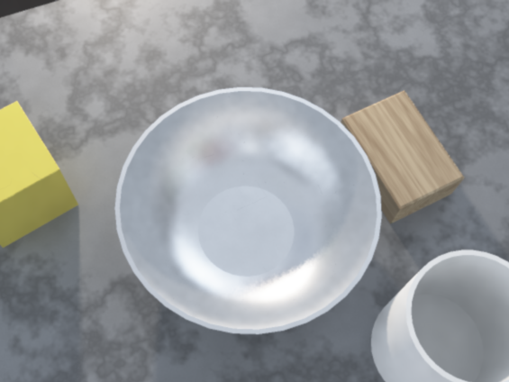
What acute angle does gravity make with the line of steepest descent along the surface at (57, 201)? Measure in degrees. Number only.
0

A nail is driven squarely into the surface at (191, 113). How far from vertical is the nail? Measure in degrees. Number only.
74

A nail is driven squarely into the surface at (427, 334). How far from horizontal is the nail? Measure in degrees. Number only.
90

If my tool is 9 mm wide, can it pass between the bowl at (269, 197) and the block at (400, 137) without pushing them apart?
yep

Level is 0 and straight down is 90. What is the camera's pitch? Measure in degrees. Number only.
66

